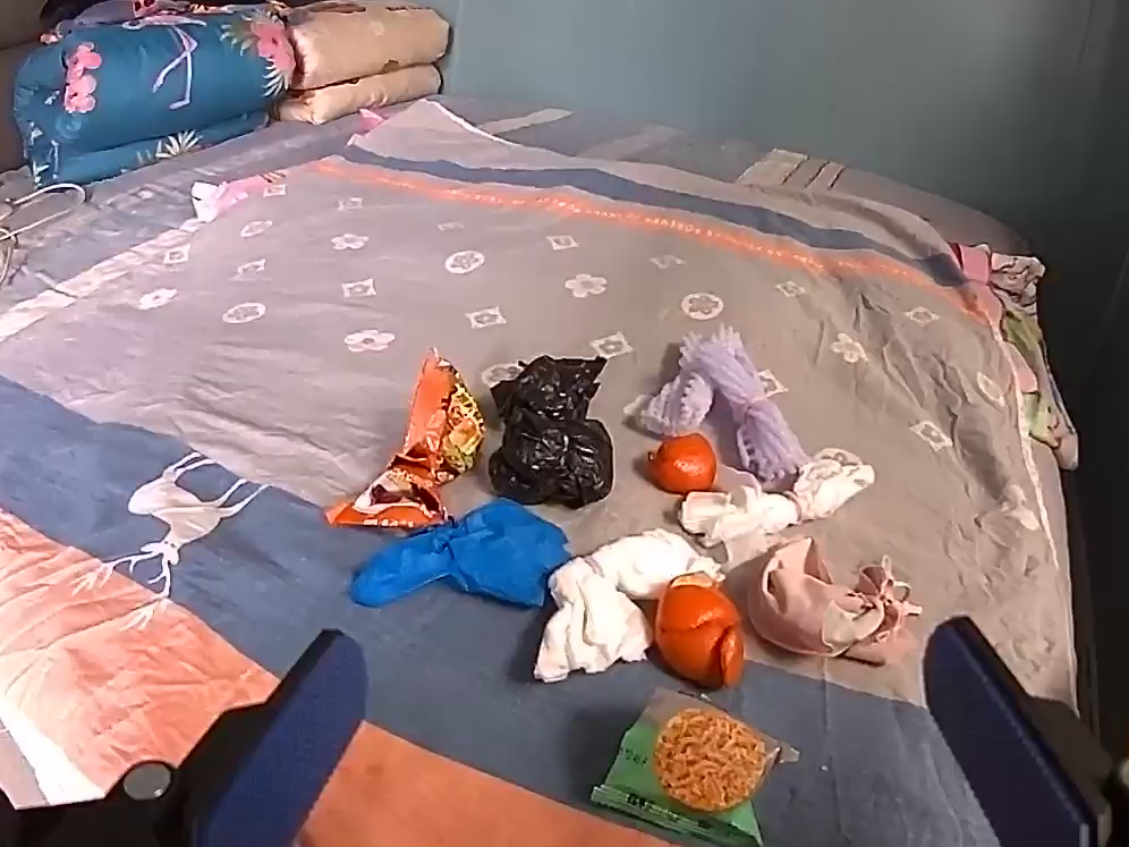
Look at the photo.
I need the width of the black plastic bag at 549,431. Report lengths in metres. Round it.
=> 0.07 metres.
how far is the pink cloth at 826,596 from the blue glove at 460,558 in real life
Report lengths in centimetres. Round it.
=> 21 centimetres.
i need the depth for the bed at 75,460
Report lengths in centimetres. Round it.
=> 41 centimetres.
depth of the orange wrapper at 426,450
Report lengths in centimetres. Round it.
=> 43 centimetres.
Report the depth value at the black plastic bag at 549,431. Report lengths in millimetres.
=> 454 millimetres.
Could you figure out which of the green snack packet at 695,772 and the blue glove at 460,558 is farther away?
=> The blue glove.
